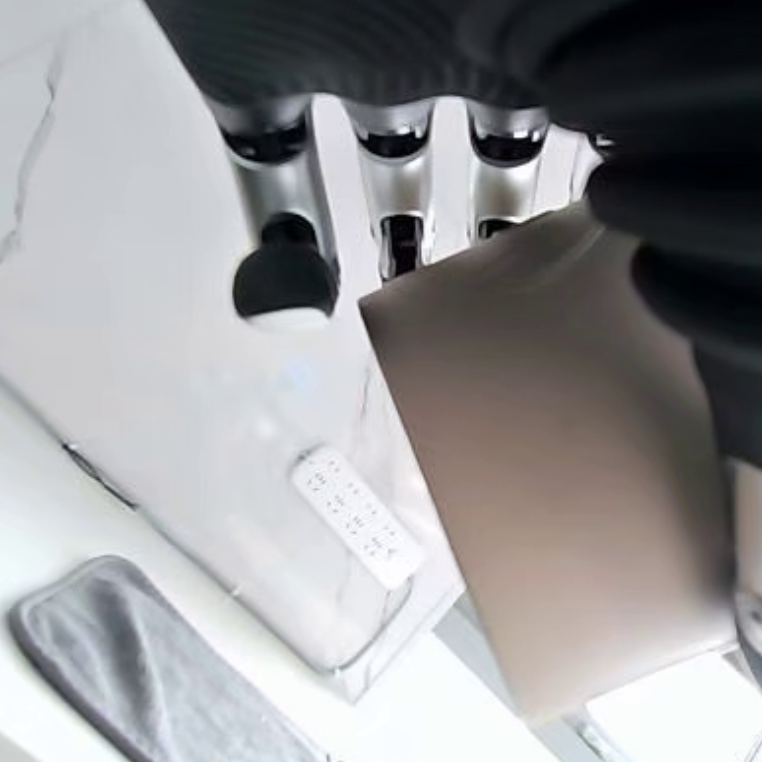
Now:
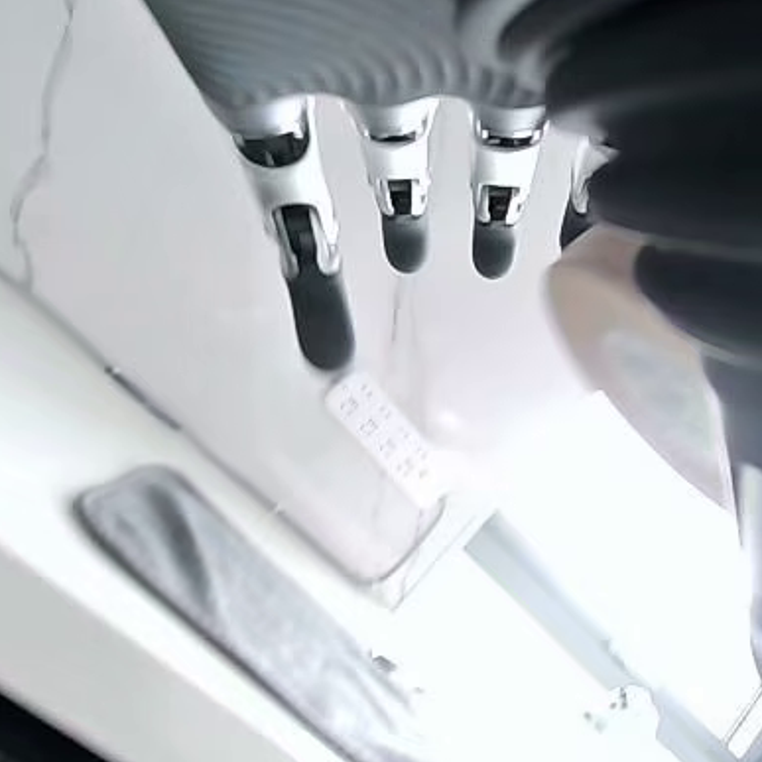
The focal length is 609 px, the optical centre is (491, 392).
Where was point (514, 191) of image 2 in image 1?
moved
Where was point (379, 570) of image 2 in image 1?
[342, 656]
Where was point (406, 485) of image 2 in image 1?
[374, 565]
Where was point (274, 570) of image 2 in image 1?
[227, 670]
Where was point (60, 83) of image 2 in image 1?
[37, 161]
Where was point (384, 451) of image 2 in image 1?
[351, 530]
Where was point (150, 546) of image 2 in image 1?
[90, 659]
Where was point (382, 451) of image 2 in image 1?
[350, 530]
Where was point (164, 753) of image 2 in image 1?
out of view
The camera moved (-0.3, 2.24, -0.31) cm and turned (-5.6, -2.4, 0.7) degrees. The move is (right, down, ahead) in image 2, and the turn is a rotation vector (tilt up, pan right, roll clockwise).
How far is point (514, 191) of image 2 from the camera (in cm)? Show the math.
Match in image 1: it moved, so can't triangulate
Estimated depth ~ 15.2 cm
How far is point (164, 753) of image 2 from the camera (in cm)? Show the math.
Match in image 1: out of view, so can't triangulate
Estimated depth ~ 25.8 cm
